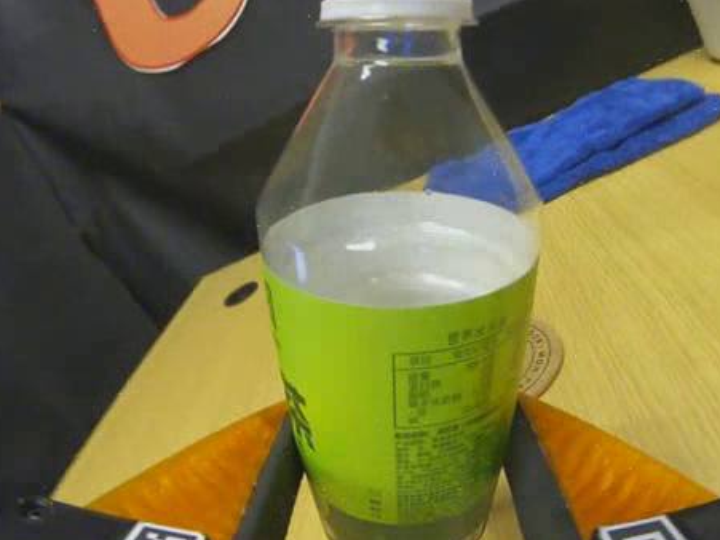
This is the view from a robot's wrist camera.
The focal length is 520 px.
Q: In this image, is the spot at (134, 114) over 45 inches away from the camera?
A: no
Q: In terms of depth, which comes first from the camera: the spot at (500, 281) or the spot at (23, 392)?
A: the spot at (500, 281)
Q: What distance separates the spot at (393, 103) from the spot at (192, 120)?
A: about 26.8 inches
